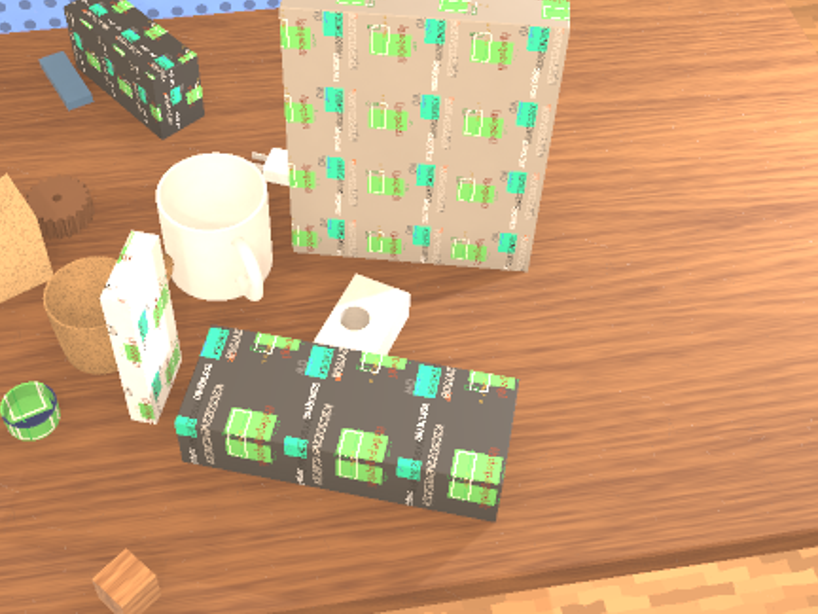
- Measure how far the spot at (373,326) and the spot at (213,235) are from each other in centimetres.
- around 14.3 cm
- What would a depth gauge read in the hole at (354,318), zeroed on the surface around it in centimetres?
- around 2.4 cm
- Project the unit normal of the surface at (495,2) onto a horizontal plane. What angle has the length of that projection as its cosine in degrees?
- around 90°
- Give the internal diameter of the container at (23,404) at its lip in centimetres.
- around 3.8 cm
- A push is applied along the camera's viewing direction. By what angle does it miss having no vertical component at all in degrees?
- around 52°
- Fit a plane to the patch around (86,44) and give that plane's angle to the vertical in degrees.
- around 0°
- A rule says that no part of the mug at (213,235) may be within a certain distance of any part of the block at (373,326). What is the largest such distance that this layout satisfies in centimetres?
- around 5.4 cm
